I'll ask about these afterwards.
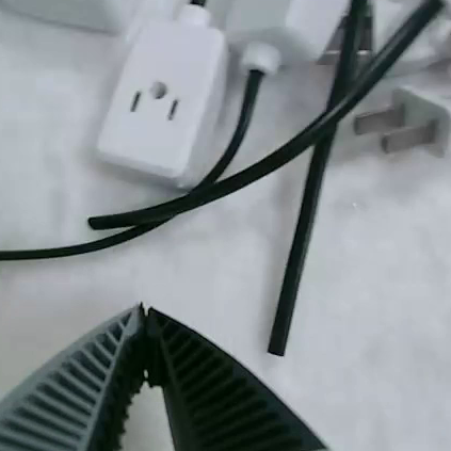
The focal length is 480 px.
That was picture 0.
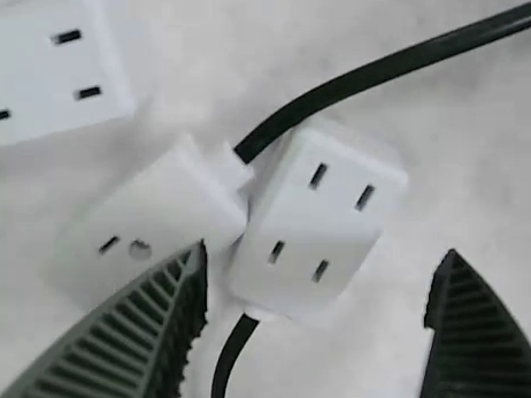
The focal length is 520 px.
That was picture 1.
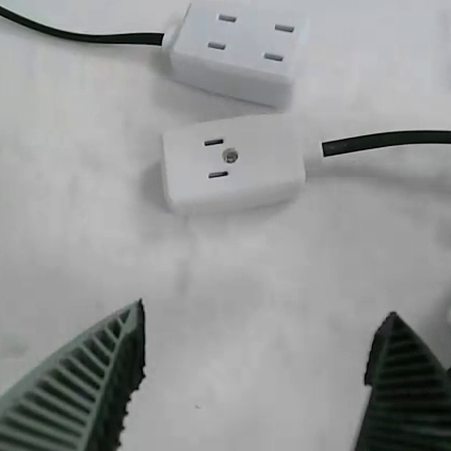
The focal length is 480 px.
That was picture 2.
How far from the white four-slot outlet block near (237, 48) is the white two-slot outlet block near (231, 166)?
4.1 centimetres
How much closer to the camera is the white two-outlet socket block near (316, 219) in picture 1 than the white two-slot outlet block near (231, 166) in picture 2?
3.4 centimetres
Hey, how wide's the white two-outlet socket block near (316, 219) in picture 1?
3.1 centimetres
